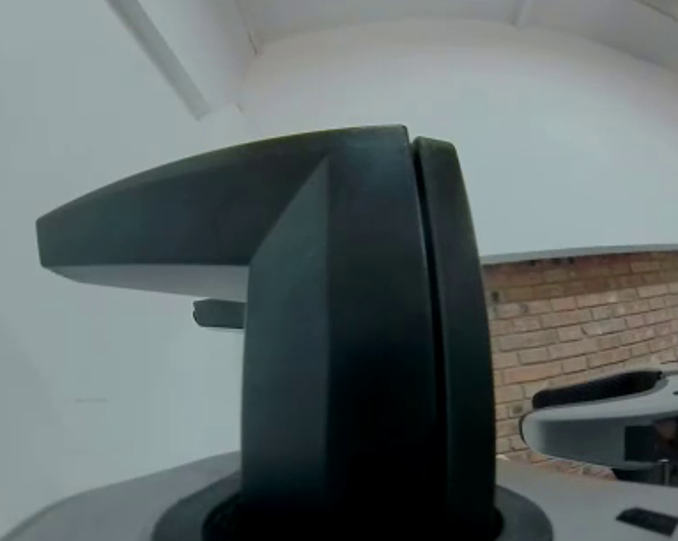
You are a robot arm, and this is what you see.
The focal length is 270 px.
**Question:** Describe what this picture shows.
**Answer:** A large black angular object stands upright in the foreground with an arm reaching to the left, in front of pale walls, a section of brick wall, and a grey and black object at the right.

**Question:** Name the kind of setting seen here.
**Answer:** An indoor room with white and brick walls

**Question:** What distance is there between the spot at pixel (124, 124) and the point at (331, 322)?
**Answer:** 923 millimetres.

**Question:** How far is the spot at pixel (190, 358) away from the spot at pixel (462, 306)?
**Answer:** 882 millimetres.

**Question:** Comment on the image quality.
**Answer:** The image is slightly soft, with wide-angle distortion and muted lighting that leaves the black object quite dark.

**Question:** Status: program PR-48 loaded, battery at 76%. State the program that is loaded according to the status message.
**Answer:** The loaded program is PR-48.

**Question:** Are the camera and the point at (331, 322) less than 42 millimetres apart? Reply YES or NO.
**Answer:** NO.

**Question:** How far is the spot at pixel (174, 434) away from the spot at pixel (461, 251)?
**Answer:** 829 millimetres.

